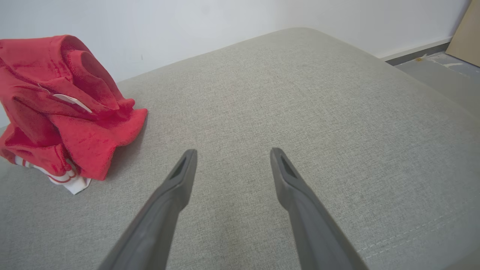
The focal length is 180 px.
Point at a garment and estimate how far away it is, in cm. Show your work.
Pixel: (63, 109)
Endpoints: (73, 36), (73, 193)
Apparent size = 193 - 36 = 157 px
Real size ≈ 18.4 cm
Depth = focal length × real size / apparent size = 180 × 18.4 / 157 = 21.1 cm
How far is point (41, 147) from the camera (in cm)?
19.2
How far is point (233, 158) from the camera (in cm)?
21.1
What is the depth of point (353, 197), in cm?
17.1
